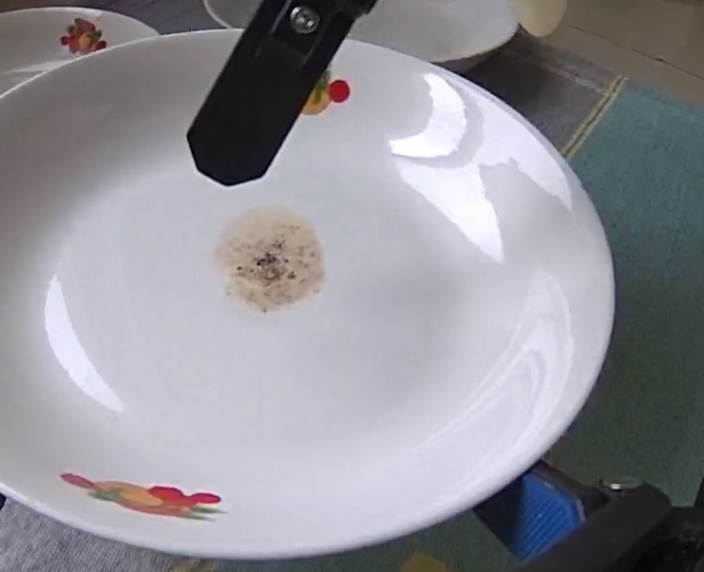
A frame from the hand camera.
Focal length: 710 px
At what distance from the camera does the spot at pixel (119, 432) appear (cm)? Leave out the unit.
14.2

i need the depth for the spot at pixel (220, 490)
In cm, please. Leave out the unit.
13.3

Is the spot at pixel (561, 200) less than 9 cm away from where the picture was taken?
no

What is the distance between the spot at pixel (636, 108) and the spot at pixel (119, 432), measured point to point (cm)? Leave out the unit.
34.9

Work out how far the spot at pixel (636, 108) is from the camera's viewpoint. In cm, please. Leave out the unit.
38.2

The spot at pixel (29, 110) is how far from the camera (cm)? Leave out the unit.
18.8

